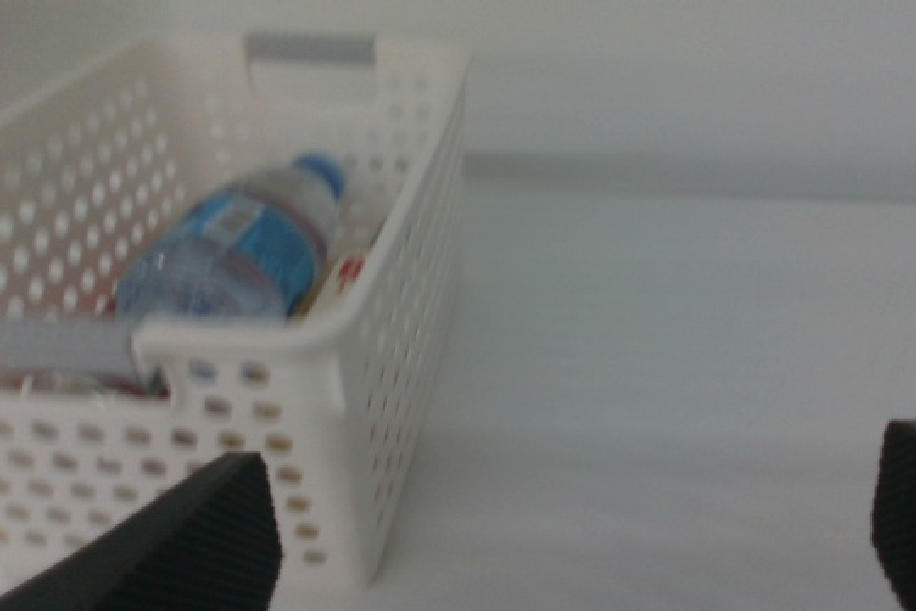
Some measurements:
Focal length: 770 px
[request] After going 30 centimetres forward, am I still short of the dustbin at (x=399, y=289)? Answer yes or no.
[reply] no
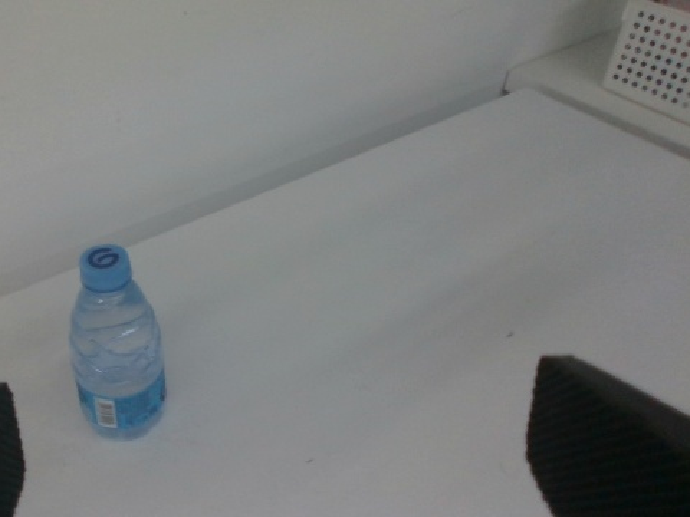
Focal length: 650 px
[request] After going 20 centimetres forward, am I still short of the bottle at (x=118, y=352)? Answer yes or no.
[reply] yes
